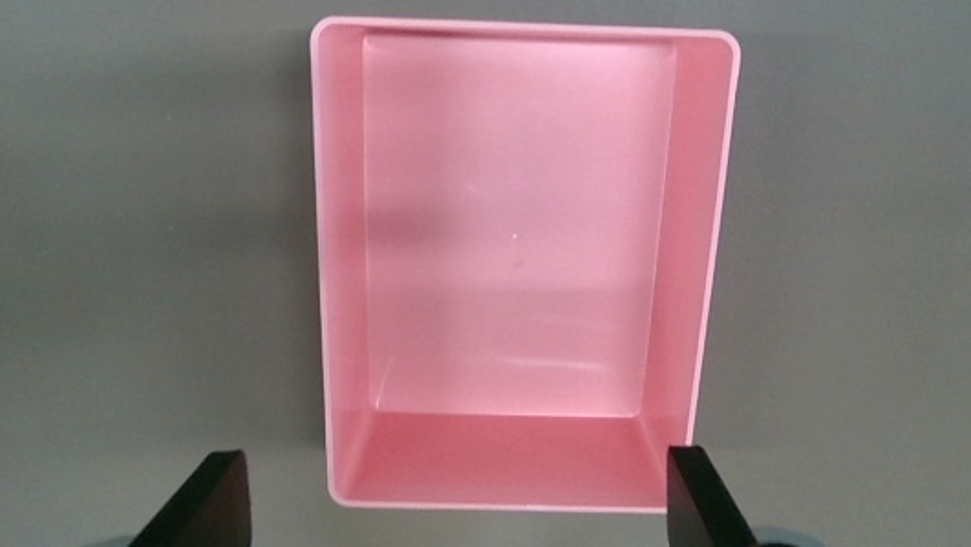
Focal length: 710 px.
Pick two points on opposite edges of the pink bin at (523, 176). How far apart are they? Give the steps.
Actual size ≈ 24.3 cm
Edges: (320, 260), (713, 274)
Size in the image = sqrt((713 - 320)^2 + (274 - 260)^2) = 393 px
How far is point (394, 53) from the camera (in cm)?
49.2
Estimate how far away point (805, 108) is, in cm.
50.5
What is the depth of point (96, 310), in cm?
54.3
